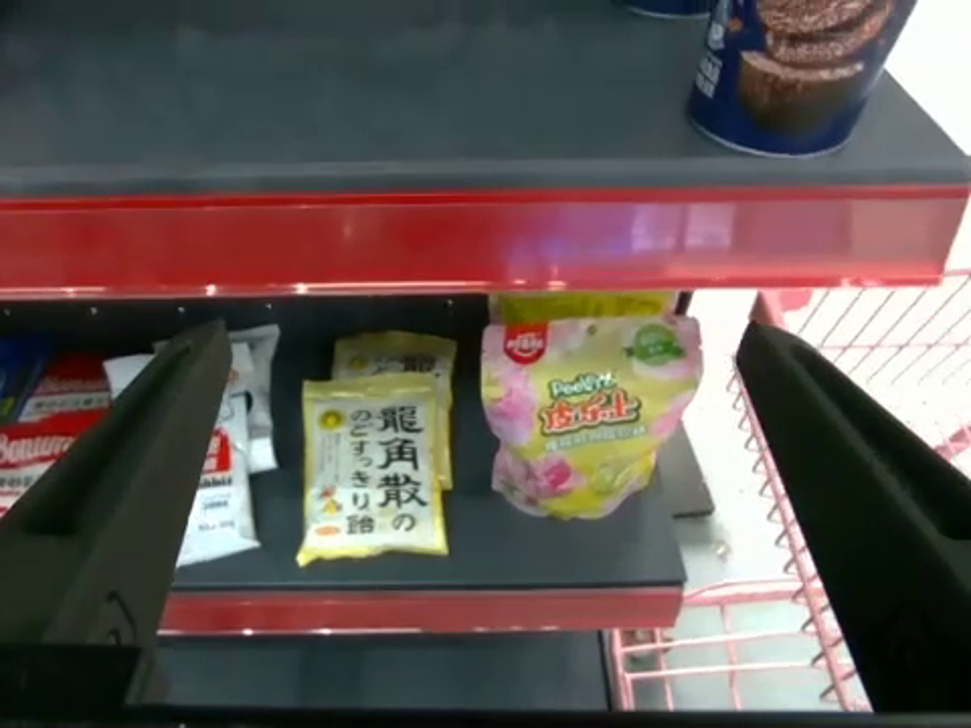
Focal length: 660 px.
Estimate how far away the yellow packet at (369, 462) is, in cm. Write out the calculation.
True size ≈ 17.6 cm
Endpoints: (366, 377), (373, 555)
Apparent size = √((373 − 366)² + (555 − 377)²) = 178 px
Distance = focal length × true size ÷ apparent size = 660 × 17.6 ÷ 178 = 65.3 cm
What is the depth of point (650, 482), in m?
0.650
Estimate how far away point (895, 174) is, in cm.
25.2
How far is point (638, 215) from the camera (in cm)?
25.1
